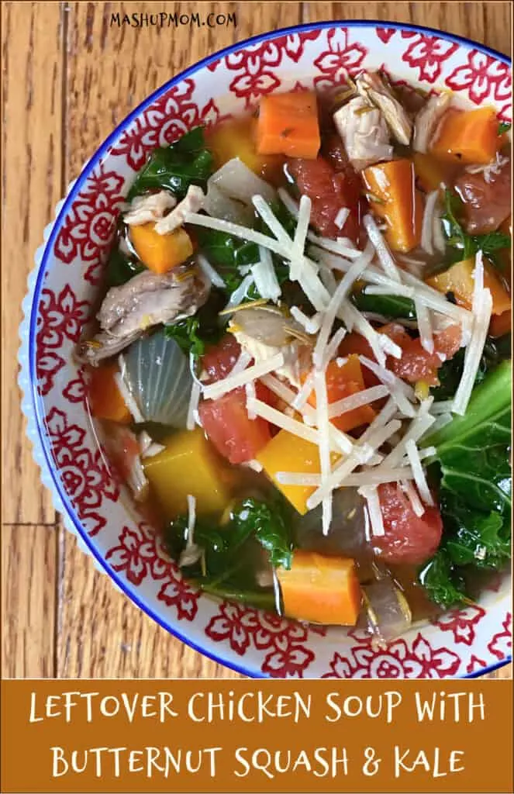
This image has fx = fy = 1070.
Measure the width of the carrot slice seen at <395, 201> from the image. Round it. Answer: 0.01 m.
Roughly how long would you say the chunk of tomato seen at <232, 408> is? Round it. Answer: 0.03 m.
Distance of the carrot slice seen at <395, 201> from the lens? Round it. Answer: 0.24 m.
Planning a pinch grasp: is the yellow squash piece seen at <188, 474> narrower than the 0.03 m finger gap? Yes or no? Answer: Yes.
how long is the carrot slice seen at <395, 201>
Round it. Answer: 0.02 m.
Longest visible extent of the chicken piece seen at <143, 308>? Round it. Answer: 0.03 m.
depth of the sliced onion seen at <241, 183>
Round it. Answer: 0.24 m.
